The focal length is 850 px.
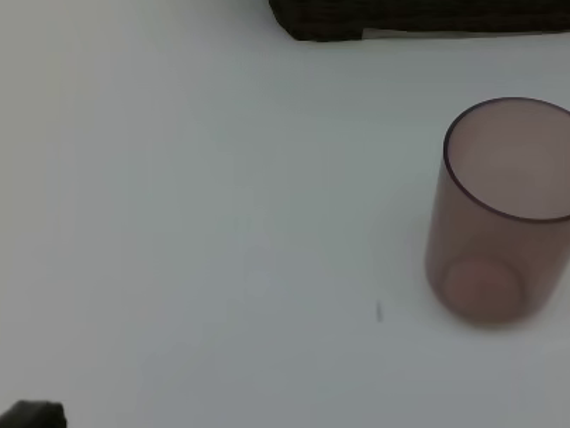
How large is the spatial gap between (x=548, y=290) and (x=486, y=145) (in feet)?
0.24

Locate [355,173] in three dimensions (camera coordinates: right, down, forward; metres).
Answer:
(0.039, -0.022, 0.466)

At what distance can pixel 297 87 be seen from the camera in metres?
0.51

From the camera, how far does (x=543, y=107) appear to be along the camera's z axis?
361 millimetres

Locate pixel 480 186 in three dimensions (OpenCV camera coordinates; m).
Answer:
(0.092, -0.013, 0.398)

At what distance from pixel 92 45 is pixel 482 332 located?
29.0 cm

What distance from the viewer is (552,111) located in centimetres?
36.0

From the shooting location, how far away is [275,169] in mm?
467

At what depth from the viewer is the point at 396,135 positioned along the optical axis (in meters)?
0.48

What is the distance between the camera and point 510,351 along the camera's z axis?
0.40 metres

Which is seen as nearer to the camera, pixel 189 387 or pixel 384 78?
pixel 189 387

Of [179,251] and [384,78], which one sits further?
[384,78]

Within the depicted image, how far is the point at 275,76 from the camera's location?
51.1 cm

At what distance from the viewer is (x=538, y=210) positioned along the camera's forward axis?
392 mm

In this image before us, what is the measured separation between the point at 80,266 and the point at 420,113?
210mm

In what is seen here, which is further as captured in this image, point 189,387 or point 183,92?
point 183,92

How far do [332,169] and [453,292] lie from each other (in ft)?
0.36
